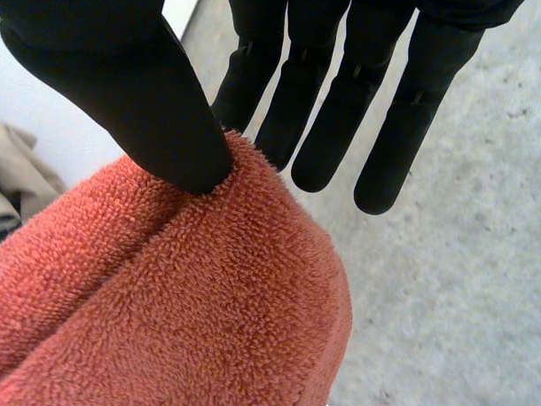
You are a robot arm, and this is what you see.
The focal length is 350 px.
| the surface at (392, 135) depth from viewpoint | 12.3 centimeters. |
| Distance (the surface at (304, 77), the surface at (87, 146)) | 80.2 centimeters. |
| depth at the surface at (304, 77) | 13.7 centimeters. |
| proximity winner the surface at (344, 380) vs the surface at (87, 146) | The surface at (344, 380). |
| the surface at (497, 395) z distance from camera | 51.1 centimeters. |
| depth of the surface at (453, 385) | 53.8 centimeters. |
